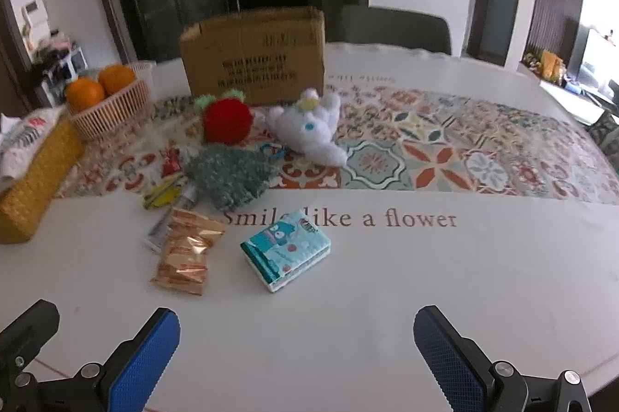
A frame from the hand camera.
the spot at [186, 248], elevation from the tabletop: 3.2 centimetres
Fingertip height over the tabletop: 12.2 centimetres
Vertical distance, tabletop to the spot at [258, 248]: 2.7 centimetres
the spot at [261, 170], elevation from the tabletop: 3.3 centimetres
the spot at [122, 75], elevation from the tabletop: 10.3 centimetres
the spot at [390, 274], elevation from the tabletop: 0.0 centimetres
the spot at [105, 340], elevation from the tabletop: 0.0 centimetres
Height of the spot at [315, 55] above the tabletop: 9.2 centimetres
